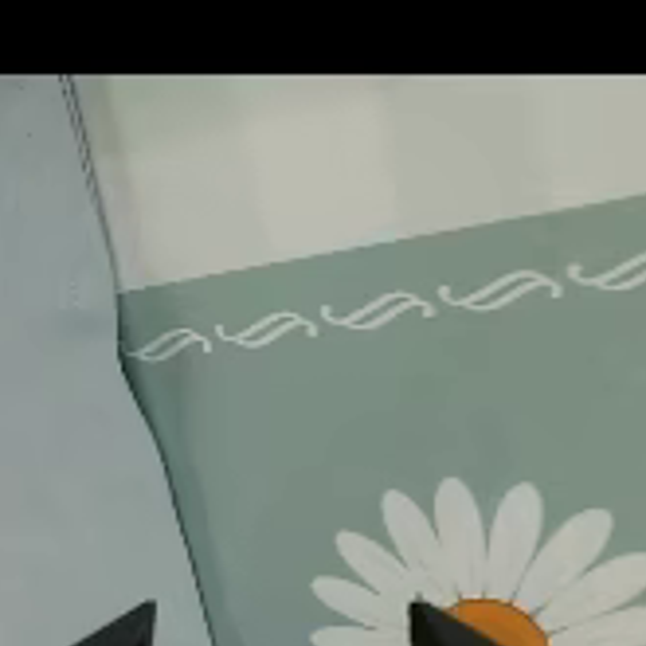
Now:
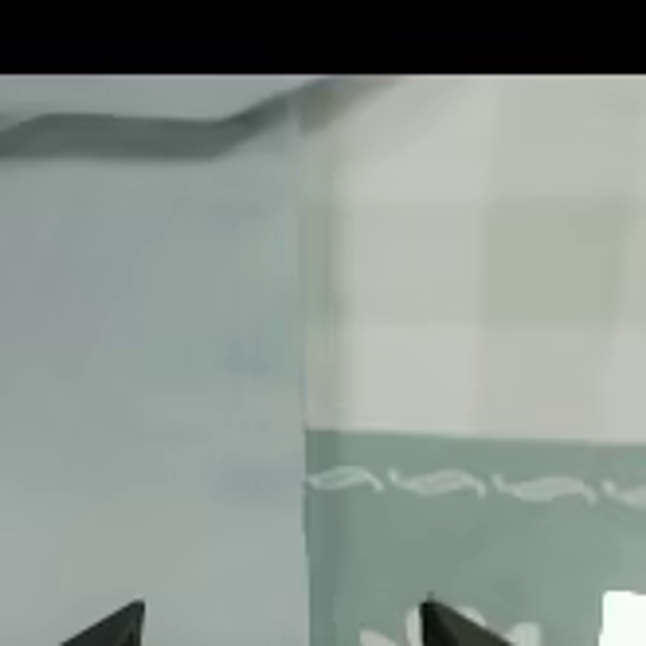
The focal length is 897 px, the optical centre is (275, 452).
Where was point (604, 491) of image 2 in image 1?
[569, 278]
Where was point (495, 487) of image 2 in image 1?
[444, 302]
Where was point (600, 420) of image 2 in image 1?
[548, 182]
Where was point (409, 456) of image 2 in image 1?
[337, 284]
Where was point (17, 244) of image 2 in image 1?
out of view
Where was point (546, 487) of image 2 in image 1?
[504, 289]
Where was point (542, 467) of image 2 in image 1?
[493, 264]
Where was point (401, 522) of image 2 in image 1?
[347, 375]
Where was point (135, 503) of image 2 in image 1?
[57, 413]
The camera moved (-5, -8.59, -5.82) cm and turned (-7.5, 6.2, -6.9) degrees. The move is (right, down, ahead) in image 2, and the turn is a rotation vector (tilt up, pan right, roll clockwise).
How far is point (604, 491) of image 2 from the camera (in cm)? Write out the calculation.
Same point in image 1: (569, 278)
Lens distortion: small
Without the rotation = (569, 278) rotated by (7.5, -6.2, 6.9) degrees = (498, 191)
Parallax in y = 191 - 491 = -300 px
Pixels from centre = 191 - 452 = -261 px
Depth = (focal length * move down - pixels from centre * move ahead) / parallax = (897 * (-8.59) - (-261) * (-5.82)) / (-300) = (-7705.23 - 1519.02) / (-300) = -9224.25 / (-300) = 30.7 cm
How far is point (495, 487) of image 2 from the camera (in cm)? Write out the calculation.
Same point in image 1: (444, 302)
Lens distortion: small
Without the rotation = (444, 302) rotated by (7.5, -6.2, 6.9) degrees = (373, 198)
Parallax in y = 198 - 487 = -289 px
Pixels from centre = 198 - 452 = -254 px
Depth = (focal length * move down - pixels from centre * move ahead) / parallax = (897 * (-8.59) - (-254) * (-5.82)) / (-289) = (-7705.23 - 1478.28) / (-289) = -9183.51 / (-289) = 31.8 cm
